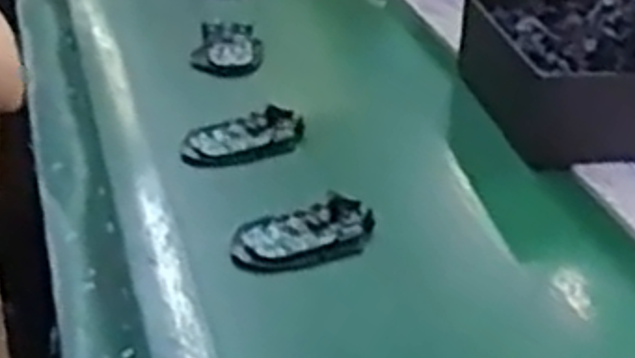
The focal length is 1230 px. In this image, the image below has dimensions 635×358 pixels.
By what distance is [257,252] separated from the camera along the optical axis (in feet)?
3.02

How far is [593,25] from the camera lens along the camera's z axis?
1122mm

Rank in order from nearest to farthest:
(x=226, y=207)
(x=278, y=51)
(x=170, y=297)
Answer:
(x=170, y=297)
(x=226, y=207)
(x=278, y=51)

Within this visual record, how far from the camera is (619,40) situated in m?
1.09

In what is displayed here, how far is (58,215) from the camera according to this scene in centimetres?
97.8

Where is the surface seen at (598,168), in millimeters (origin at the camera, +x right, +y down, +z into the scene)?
(237, -9, 1061)

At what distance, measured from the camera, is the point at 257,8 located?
1.50 meters

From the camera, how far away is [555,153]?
1049 mm

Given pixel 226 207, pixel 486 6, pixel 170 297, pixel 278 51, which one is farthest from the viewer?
pixel 278 51

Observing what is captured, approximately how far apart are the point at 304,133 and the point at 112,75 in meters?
0.29

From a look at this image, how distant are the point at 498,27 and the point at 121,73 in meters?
0.41

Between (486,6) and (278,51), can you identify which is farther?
(278,51)

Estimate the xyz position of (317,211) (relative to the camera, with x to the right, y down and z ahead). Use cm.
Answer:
(0.0, 2.5, 96.5)

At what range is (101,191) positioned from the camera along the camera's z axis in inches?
40.49

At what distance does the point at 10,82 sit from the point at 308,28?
524 mm

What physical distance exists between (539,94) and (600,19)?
0.12 meters

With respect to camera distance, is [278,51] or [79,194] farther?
[278,51]

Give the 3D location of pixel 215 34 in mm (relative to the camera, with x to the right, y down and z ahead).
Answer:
(-108, -152, 1292)

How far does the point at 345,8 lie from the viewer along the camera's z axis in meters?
1.60

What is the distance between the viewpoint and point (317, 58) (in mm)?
1536

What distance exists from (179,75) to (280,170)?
370mm

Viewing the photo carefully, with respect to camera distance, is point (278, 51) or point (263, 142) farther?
point (278, 51)

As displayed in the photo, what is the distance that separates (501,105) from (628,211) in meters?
0.15
